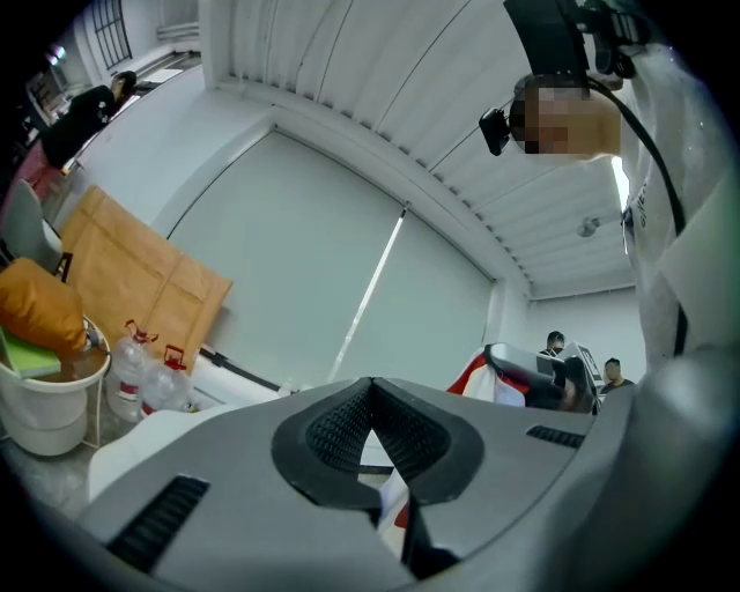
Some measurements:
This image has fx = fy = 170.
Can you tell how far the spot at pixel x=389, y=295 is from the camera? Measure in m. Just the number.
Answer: 1.705
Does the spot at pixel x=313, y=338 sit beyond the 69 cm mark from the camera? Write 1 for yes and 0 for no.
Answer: 1
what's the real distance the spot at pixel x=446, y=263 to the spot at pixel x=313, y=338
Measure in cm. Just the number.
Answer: 179.9
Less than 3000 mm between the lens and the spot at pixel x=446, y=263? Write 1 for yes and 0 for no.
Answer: 1
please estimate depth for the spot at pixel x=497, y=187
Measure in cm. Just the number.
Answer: 156.8
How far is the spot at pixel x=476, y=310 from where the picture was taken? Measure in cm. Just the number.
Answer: 226.0
